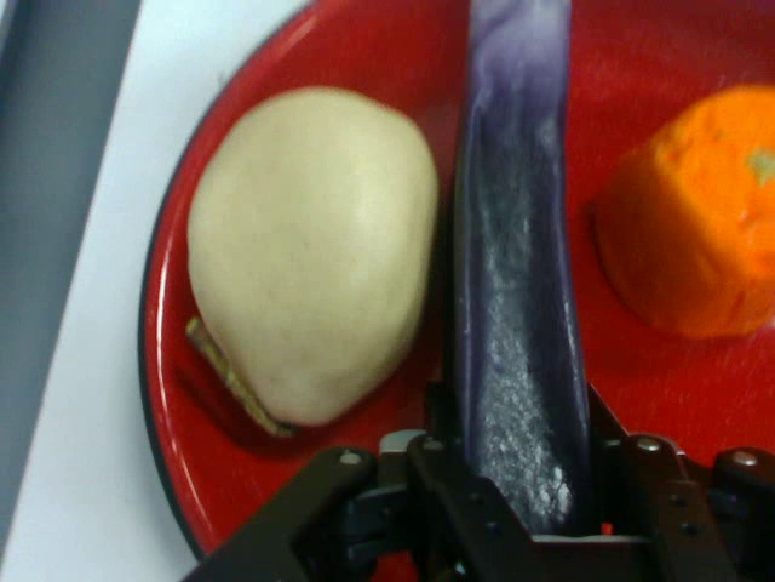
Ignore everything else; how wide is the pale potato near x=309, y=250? approximately 7.0 centimetres
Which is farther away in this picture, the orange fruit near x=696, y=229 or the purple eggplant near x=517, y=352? the orange fruit
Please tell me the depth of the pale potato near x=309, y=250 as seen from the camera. approximately 19.2 centimetres
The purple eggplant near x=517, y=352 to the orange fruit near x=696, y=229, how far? approximately 6.6 centimetres
